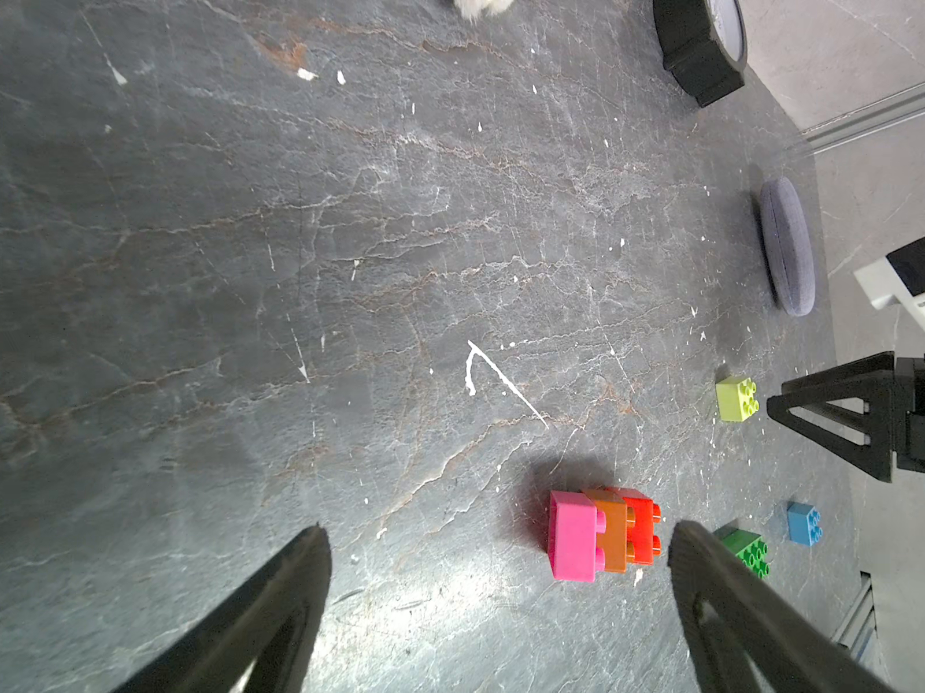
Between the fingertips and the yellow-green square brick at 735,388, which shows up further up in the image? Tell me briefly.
In the image, the yellow-green square brick at 735,388 appears further up.
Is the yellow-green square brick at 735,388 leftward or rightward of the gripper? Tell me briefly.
The yellow-green square brick at 735,388? right.
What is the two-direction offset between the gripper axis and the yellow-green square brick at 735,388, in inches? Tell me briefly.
The gripper should go 8.3 inches right and 4.4 inches down.
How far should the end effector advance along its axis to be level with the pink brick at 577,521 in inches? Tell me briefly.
The pink brick at 577,521 is 2.6 inches ahead.
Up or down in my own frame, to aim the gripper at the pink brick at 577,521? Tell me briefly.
The gripper should go down.
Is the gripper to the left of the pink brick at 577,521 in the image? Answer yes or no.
yes
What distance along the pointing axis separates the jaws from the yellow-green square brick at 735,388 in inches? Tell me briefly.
About 8.9 inches along the axis.
